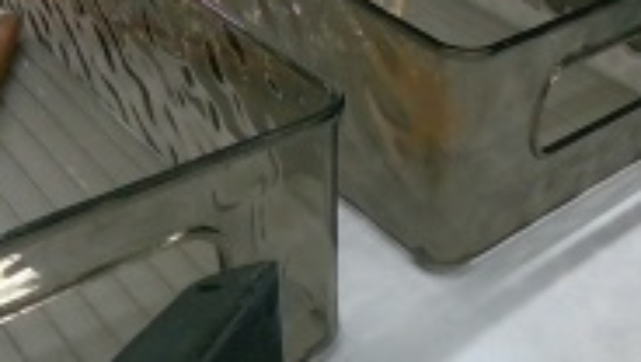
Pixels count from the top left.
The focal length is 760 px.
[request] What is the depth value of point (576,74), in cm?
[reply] ~32.9 cm
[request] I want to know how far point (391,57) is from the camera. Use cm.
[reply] ~20.5 cm
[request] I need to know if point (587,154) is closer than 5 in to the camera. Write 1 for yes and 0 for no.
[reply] 0
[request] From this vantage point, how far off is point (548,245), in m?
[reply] ~0.241 m
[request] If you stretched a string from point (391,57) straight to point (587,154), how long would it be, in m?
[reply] ~0.085 m
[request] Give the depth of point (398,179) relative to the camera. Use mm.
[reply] ~227 mm
